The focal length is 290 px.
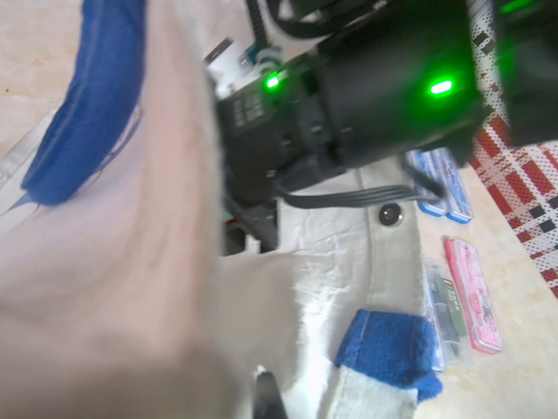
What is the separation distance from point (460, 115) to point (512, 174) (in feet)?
2.39

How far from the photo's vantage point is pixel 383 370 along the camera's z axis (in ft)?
0.45

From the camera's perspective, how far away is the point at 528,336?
1.566 ft

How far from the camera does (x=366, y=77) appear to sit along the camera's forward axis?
0.353ft

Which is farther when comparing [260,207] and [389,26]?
[260,207]

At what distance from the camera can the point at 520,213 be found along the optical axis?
0.67m

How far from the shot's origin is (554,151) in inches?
24.79

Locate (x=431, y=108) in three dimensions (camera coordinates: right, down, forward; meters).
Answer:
(0.049, -0.031, 0.104)

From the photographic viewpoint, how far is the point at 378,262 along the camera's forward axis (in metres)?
0.18

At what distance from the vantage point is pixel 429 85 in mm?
101

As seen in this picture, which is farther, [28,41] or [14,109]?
[28,41]

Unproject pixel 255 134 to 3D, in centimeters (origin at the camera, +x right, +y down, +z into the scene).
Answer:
(-1.0, -3.0, 12.8)

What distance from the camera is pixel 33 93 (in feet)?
1.01

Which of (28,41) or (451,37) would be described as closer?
(451,37)

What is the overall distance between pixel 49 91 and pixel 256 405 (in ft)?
1.31

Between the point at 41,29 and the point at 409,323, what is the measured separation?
504mm

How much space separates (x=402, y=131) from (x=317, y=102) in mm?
32
